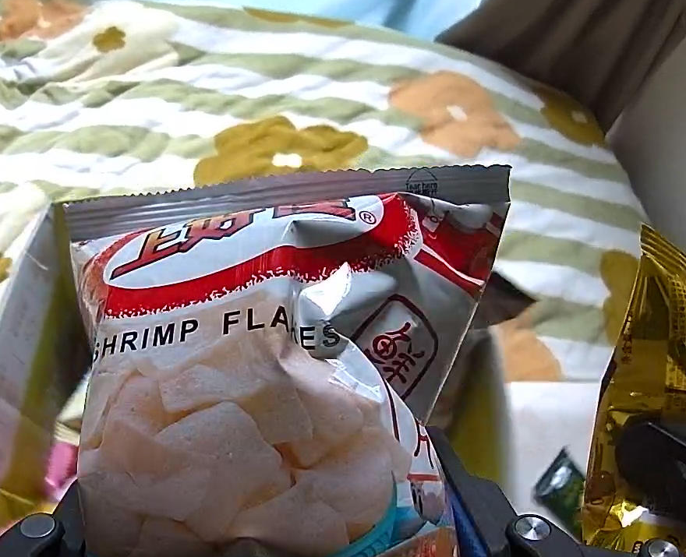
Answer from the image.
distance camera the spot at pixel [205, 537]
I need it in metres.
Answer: About 0.064 metres.
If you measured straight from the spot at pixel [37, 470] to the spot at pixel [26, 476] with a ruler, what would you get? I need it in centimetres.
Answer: ~1.5 centimetres
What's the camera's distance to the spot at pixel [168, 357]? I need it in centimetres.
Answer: It's 7.5 centimetres away.
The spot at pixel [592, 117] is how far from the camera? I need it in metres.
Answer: Its depth is about 1.159 metres.
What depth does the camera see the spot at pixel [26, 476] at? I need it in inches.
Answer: The spot at pixel [26, 476] sits about 7.7 inches away.
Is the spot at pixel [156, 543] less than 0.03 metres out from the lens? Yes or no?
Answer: no
